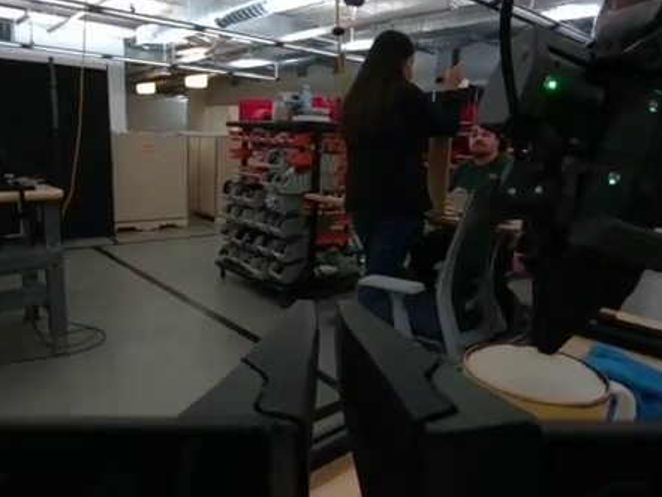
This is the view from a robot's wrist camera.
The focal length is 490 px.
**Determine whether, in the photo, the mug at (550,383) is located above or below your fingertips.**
Below

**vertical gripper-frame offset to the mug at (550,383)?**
5.6 inches down

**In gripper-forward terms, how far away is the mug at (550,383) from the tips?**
6.9 inches

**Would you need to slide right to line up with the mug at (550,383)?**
Yes

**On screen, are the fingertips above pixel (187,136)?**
No

